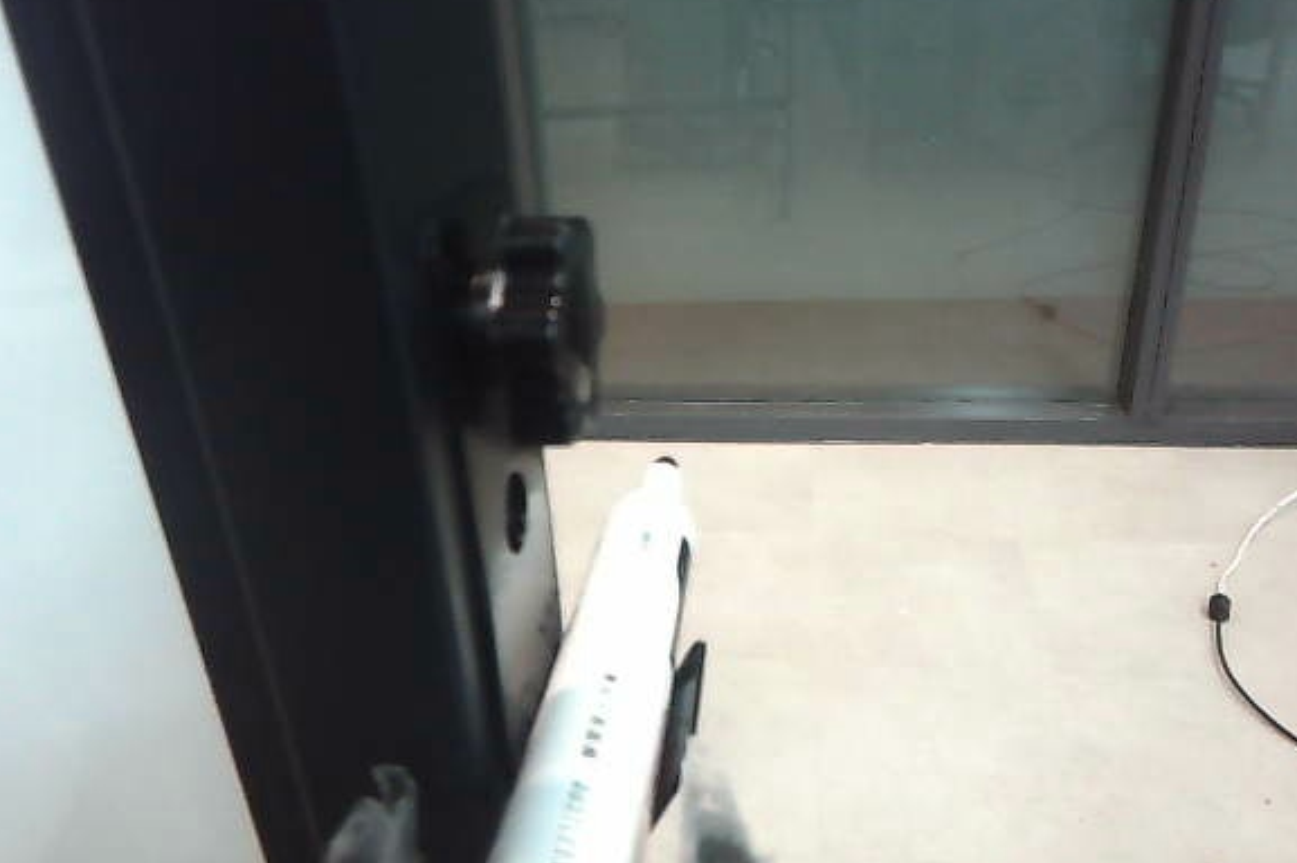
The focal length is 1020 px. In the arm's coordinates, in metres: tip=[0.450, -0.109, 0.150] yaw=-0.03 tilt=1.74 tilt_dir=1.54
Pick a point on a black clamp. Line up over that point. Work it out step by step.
Black clamp: at (522, 315)
Going straight down, the gripper lands at: (548, 826)
Gap right in the picture ≈ 0.000 m
Gap up in the picture ≈ 0.011 m
Picture right, in the arm's axes = (cos(yaw), sin(yaw)) = (cos(-0.03), sin(-0.03)) = (1.000, -0.030)
Picture up, in the arm's axes = (-sin(yaw), cos(yaw)) = (0.030, 1.000)
Move = gap right × picture right + gap up × picture up = 0.000 × (1.000, -0.030) + 0.011 × (0.030, 1.000) = (0.000, 0.011) m
Goal = tip + move = (0.450, -0.109) + (0.000, 0.011) = (0.450, -0.098) m
Distance to move = √(0.000² + 0.011²) = 0.011 m
Lined up before the move (within 0.02 m)? 0.011 < 0.02, so yes
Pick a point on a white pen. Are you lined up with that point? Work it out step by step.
White pen: at (594, 709)
Going straight down, the gripper lands at: (548, 826)
Gap right in the picture ≈ 0.004 m
Gap up in the picture ≈ 0.016 m
Picture right, in the arm's axes = (cos(yaw), sin(yaw)) = (cos(-0.03), sin(-0.03)) = (1.000, -0.030)
Picture up, in the arm's axes = (-sin(yaw), cos(yaw)) = (0.030, 1.000)
Move = gap right × picture right + gap up × picture up = 0.004 × (1.000, -0.030) + 0.016 × (0.030, 1.000) = (0.004, 0.016) m
Goal = tip + move = (0.450, -0.109) + (0.004, 0.016) = (0.454, -0.093) m
Distance to move = √(0.004² + 0.016²) = 0.016 m
Lined up (within 0.02 m)? 0.016 < 0.02, so yes
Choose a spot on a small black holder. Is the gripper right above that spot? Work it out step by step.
Small black holder: at (682, 713)
Going straight down, the gripper lands at: (548, 826)
Gap right in the picture ≈ 0.013 m
Gap up in the picture ≈ 0.022 m
Picture right, in the arm's axes = (cos(yaw), sin(yaw)) = (cos(-0.03), sin(-0.03)) = (1.000, -0.030)
Picture up, in the arm's axes = (-sin(yaw), cos(yaw)) = (0.030, 1.000)
Move = gap right × picture right + gap up × picture up = 0.013 × (1.000, -0.030) + 0.022 × (0.030, 1.000) = (0.014, 0.022) m
Goal = tip + move = (0.450, -0.109) + (0.014, 0.022) = (0.464, -0.087) m
Distance to move = √(0.014² + 0.022²) = 0.026 m
Lined up (within 0.02 m)? 0.026 ≥ 0.02, so no
